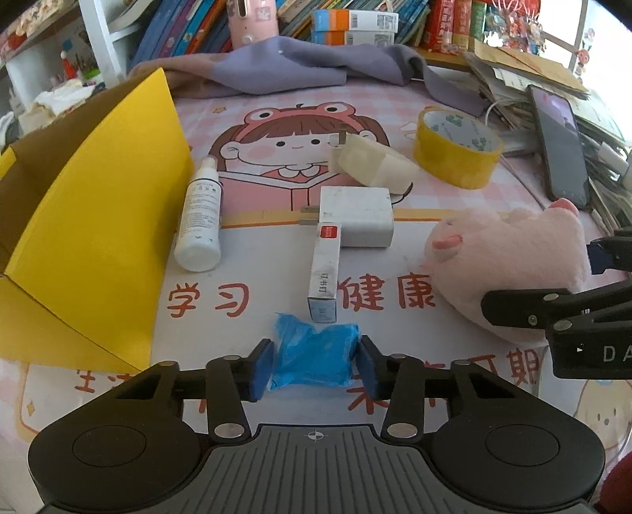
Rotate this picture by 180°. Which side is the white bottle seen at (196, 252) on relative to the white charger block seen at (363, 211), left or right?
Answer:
right
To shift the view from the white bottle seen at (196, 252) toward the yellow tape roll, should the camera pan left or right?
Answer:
right
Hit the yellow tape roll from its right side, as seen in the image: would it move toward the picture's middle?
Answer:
yes
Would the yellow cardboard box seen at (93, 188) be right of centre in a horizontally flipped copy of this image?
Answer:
yes
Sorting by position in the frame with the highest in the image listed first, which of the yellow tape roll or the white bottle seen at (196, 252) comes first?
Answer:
the yellow tape roll
